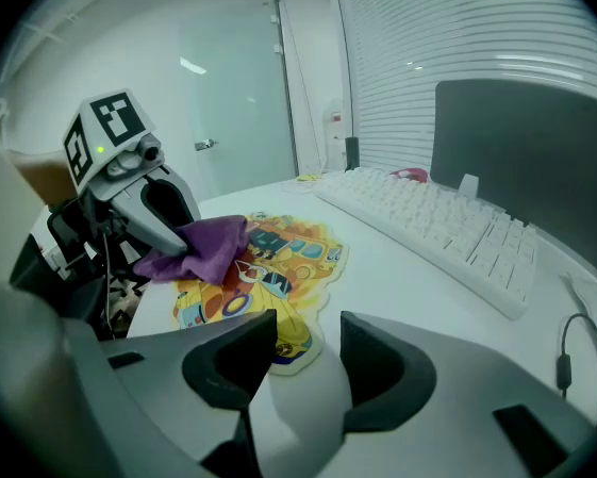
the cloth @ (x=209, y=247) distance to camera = 162 mm
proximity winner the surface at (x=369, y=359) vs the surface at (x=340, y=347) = the surface at (x=369, y=359)
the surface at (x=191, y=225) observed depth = 165 mm
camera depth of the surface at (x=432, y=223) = 149 mm
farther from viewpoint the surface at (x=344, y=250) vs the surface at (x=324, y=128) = the surface at (x=324, y=128)
